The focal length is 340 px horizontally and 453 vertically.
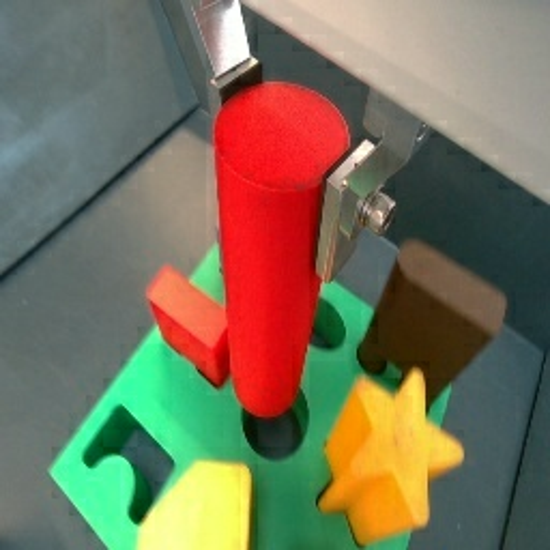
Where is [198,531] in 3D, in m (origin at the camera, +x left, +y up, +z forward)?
(0.038, -0.105, 0.182)

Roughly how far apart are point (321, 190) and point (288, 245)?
21mm

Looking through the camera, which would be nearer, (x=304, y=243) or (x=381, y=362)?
(x=304, y=243)

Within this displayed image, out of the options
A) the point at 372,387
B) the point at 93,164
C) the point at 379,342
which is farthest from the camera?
the point at 93,164

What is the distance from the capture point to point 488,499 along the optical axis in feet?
0.93

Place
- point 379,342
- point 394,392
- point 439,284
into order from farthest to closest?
point 394,392 → point 379,342 → point 439,284

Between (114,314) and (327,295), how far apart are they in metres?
0.22

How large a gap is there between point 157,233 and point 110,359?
0.12 m

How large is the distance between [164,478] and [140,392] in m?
0.06

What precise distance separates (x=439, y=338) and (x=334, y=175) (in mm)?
140

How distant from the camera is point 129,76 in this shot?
0.45m

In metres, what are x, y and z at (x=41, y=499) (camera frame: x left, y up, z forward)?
(0.188, -0.140, 0.276)

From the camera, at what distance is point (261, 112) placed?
13.1 cm

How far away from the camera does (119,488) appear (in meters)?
0.24

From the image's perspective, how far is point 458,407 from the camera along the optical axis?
317 millimetres

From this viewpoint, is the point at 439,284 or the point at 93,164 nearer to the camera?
the point at 439,284

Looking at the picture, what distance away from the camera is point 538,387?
327 mm

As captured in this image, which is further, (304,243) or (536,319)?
(536,319)

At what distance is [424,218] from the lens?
1.197 feet

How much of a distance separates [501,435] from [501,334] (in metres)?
0.08

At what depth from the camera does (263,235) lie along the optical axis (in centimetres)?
12.4

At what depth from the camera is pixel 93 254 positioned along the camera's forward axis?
1.257 ft

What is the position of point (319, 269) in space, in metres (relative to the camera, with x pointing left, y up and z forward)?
(-0.020, 0.002, 0.135)
